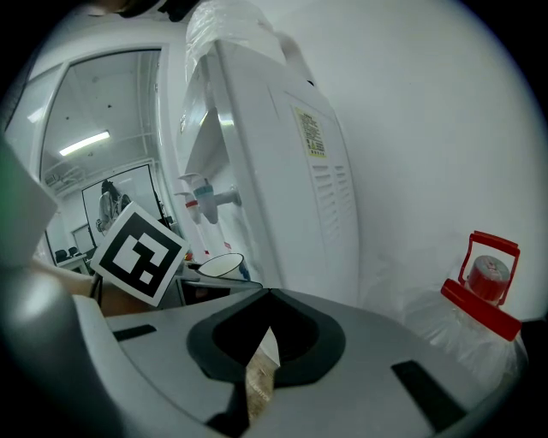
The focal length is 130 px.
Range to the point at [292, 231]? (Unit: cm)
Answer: I'd say 12.4 cm.
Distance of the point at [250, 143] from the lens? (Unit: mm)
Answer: Around 93 mm.
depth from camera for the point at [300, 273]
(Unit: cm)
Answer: It's 13.2 cm away.
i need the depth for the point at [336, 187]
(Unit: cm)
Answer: That's 20.0 cm.
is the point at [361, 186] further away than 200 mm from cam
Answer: Yep.
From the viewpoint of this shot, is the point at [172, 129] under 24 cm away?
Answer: Nope.
